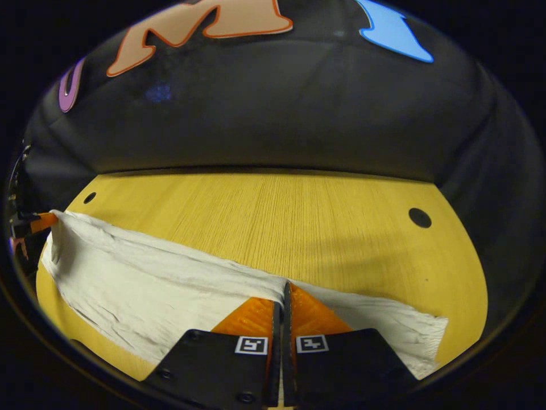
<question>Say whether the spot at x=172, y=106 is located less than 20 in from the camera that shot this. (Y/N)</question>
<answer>Y</answer>
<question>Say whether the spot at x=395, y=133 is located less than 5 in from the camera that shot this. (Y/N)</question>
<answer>N</answer>
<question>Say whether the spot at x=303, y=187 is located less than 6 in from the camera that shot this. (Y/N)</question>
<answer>N</answer>
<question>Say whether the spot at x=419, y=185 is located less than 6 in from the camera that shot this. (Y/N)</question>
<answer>N</answer>
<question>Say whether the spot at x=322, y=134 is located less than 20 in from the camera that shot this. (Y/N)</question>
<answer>Y</answer>
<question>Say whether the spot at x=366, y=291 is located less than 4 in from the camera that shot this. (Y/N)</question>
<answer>N</answer>
